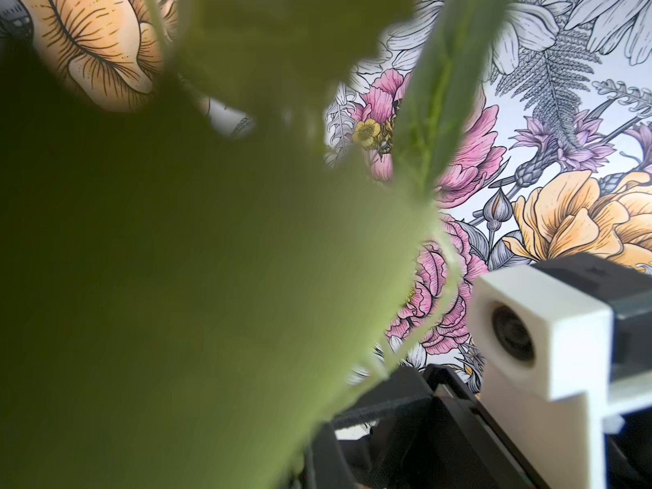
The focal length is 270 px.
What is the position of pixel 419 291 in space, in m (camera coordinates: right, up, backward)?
(0.211, -0.101, -0.662)

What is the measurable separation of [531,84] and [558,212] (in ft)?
0.735

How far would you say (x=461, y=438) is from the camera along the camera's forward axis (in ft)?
0.415

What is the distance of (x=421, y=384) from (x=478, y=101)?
1.935 ft

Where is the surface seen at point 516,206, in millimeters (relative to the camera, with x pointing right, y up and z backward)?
(366, 71, -573)

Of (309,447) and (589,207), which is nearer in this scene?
(309,447)

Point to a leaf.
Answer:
[128, 276]

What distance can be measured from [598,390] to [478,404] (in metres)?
0.054

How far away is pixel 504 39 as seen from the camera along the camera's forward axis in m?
0.536

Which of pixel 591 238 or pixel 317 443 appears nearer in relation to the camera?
pixel 317 443

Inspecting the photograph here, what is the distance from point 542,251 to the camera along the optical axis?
571mm

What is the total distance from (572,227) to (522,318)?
1.936 feet

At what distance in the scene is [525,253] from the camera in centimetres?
58.1

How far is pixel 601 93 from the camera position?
1.654 ft

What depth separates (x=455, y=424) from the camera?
0.430 feet

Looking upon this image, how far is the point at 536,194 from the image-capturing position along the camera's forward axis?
0.559 m

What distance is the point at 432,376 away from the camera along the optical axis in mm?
164

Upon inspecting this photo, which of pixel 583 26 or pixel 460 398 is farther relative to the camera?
pixel 583 26
